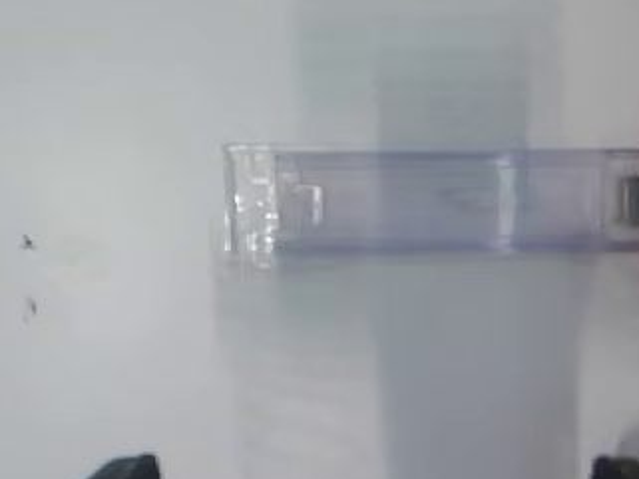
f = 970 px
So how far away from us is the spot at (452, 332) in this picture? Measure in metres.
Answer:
0.325 metres
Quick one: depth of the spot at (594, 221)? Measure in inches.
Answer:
12.7 inches
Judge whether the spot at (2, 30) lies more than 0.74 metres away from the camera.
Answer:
no
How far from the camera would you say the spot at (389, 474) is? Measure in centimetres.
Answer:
32.8 centimetres
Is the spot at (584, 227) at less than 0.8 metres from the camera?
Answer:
yes
